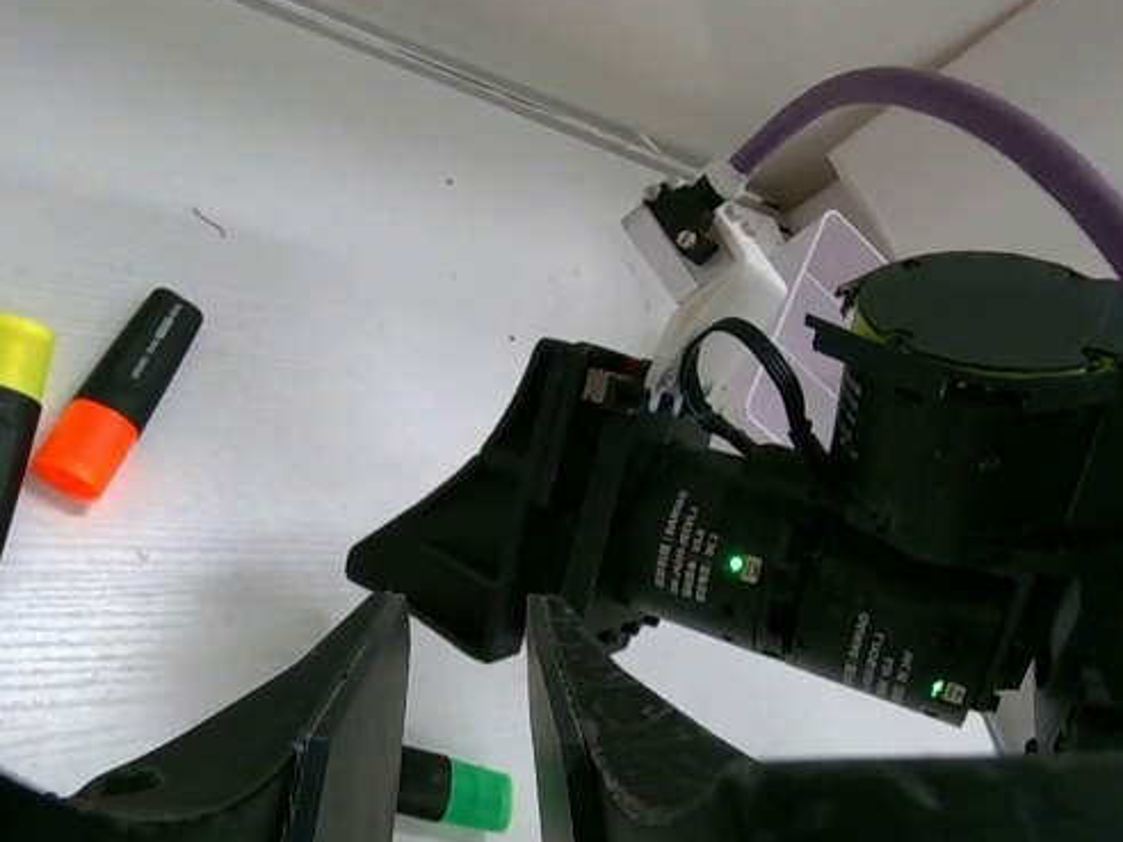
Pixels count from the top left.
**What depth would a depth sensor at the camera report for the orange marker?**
33.1 cm

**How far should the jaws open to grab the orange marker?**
2.7 cm

